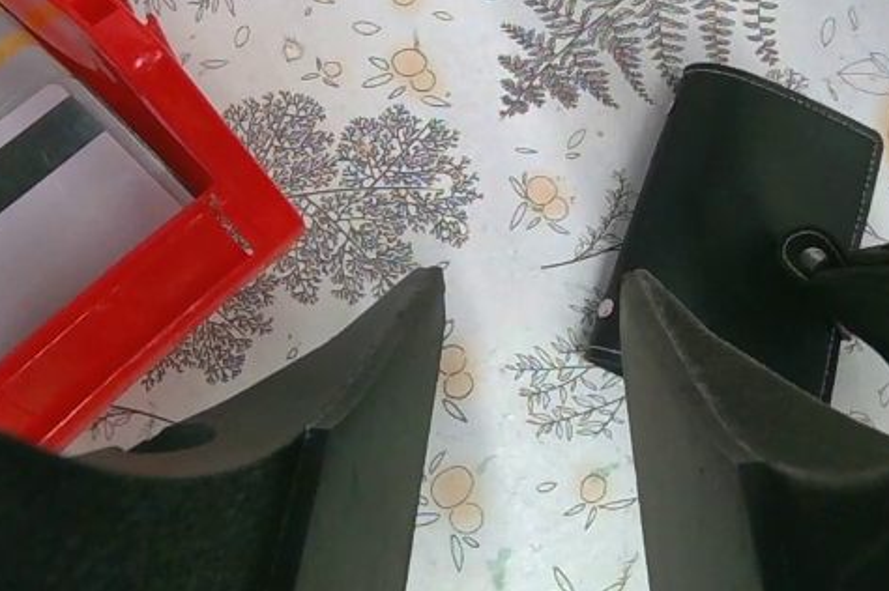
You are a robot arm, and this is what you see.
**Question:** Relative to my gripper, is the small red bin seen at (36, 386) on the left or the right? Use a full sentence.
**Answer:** From the hand's current position, the small red bin seen at (36, 386) is to the left.

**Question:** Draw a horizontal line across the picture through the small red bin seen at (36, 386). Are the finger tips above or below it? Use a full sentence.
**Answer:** In the picture, the finger tips are above the small red bin seen at (36, 386).

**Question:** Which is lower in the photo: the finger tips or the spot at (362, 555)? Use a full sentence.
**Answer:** In the photo, the spot at (362, 555) appears lower than the finger tips.

